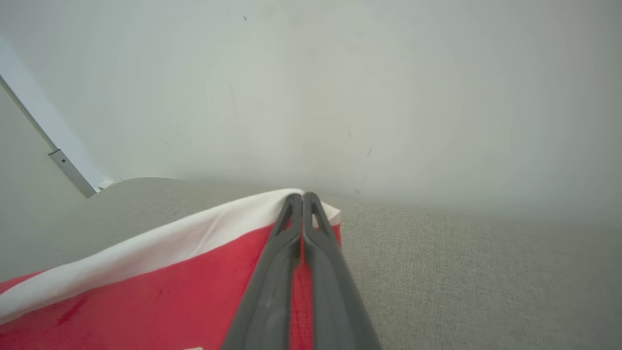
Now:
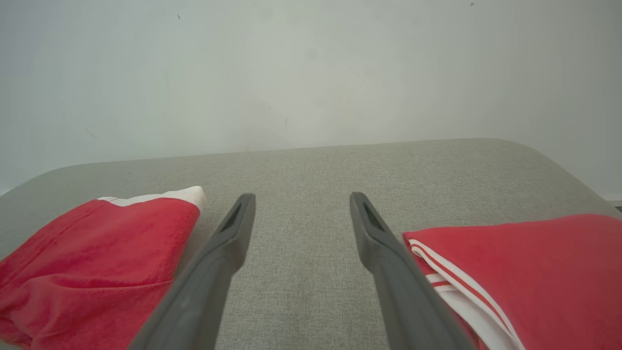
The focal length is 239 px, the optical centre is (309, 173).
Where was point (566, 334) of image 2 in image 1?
out of view
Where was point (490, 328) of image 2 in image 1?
out of view
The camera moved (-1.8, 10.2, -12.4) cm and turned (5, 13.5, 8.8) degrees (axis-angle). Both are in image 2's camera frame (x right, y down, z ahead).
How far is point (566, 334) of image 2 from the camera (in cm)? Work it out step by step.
In image 1: out of view, so can't triangulate
Depth ≈ 13.5 cm
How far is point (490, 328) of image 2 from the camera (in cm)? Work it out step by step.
In image 1: out of view, so can't triangulate
Depth ≈ 14.5 cm
